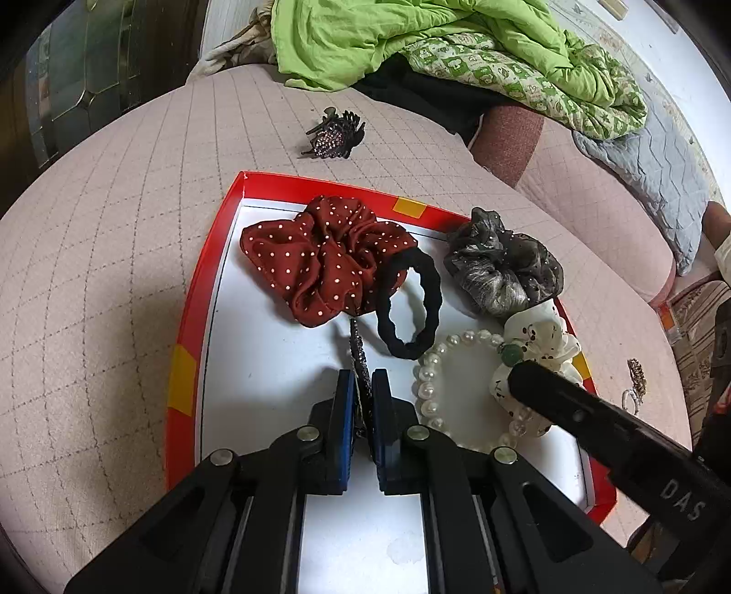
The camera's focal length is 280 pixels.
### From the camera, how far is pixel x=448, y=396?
The camera is 5.7 inches from pixel x=448, y=396.

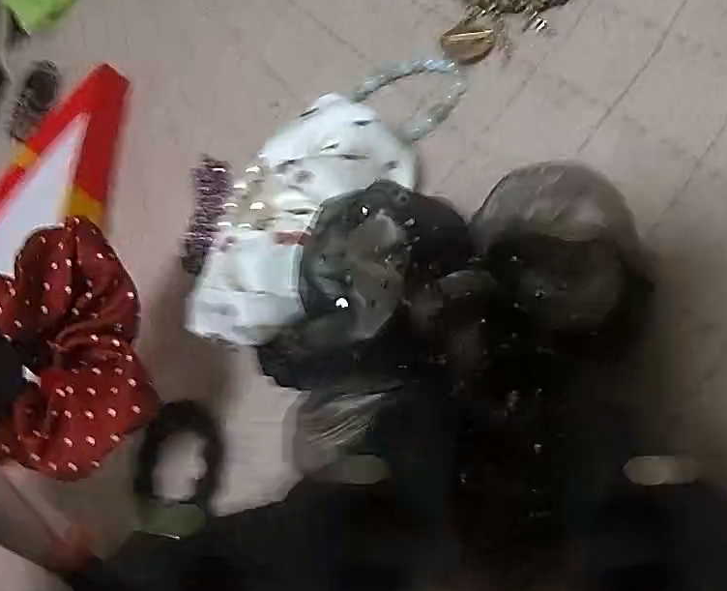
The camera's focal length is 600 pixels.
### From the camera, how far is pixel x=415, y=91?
The camera is 8.5 inches from pixel x=415, y=91.

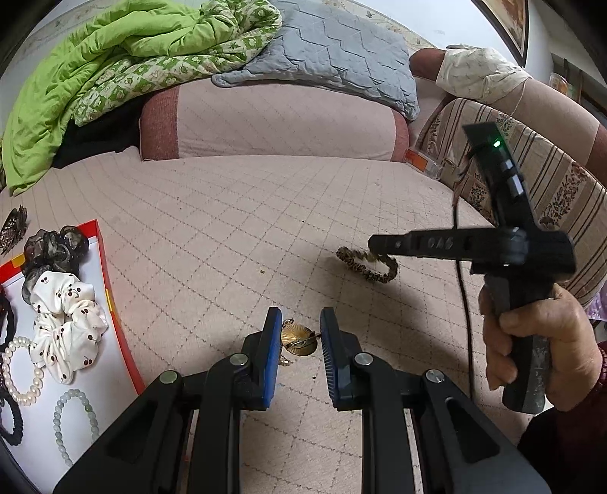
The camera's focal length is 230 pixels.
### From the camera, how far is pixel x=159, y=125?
The camera is 15.3 inches from pixel x=159, y=125.

